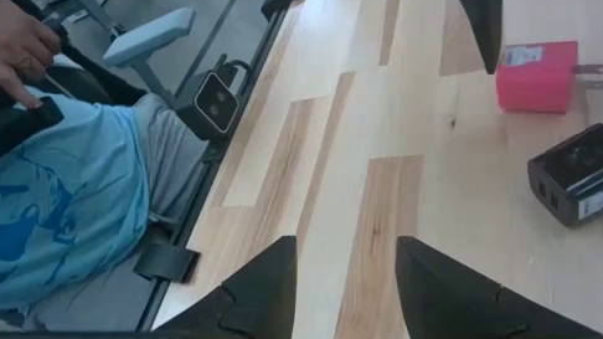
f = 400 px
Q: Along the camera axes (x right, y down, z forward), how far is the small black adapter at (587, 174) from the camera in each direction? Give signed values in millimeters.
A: (128, -4, 184)
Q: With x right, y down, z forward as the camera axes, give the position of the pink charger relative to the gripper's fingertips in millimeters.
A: (121, -82, 122)
